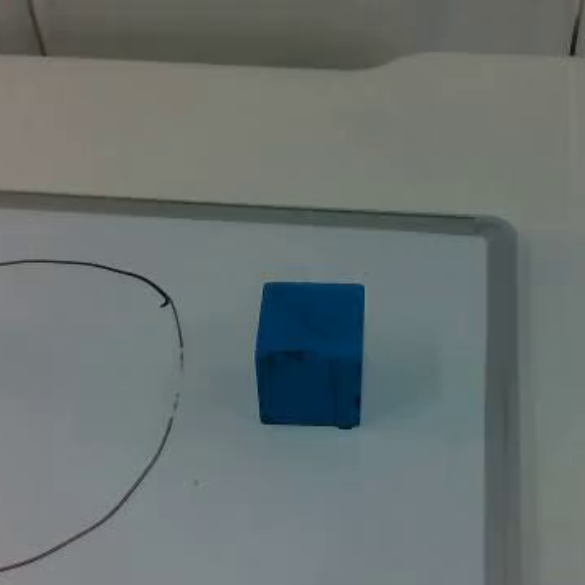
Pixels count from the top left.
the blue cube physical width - 4.8cm
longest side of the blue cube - 6.8cm
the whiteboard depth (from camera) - 50.1cm
